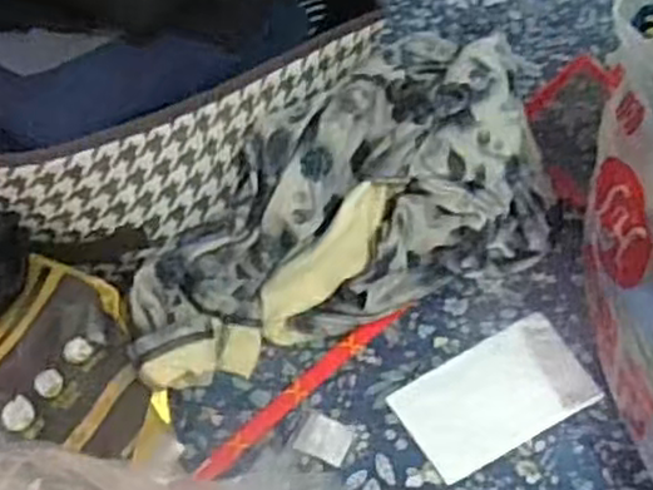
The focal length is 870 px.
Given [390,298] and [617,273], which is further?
[390,298]

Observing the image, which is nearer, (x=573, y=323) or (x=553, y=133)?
(x=573, y=323)

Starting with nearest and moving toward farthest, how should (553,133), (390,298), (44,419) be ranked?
(44,419) < (390,298) < (553,133)

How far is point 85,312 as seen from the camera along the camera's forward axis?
625mm

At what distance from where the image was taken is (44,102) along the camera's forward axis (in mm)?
667

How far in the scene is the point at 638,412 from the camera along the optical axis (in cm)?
59.8

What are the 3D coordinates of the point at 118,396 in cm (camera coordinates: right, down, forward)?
(-13.9, 10.1, 59.2)

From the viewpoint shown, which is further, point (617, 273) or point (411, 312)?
point (411, 312)

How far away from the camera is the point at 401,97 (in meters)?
0.665

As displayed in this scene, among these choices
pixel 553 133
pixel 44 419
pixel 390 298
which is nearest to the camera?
pixel 44 419

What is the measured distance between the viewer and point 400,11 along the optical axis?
0.968 meters

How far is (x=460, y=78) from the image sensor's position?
68.0cm

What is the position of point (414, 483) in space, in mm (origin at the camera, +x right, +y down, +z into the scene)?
(64, 171, 635)

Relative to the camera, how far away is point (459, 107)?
0.671 m

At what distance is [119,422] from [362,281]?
21.2 centimetres

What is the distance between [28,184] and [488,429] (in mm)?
376

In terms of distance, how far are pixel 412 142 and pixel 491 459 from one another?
0.800ft

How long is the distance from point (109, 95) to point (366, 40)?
0.703 feet

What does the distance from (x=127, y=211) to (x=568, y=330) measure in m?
0.368

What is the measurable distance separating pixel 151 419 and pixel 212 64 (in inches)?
10.88

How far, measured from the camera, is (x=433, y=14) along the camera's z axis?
96.3 cm

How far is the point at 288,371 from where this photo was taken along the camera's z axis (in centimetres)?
69.3

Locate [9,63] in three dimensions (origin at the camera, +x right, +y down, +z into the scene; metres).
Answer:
(-0.246, -0.142, 0.680)
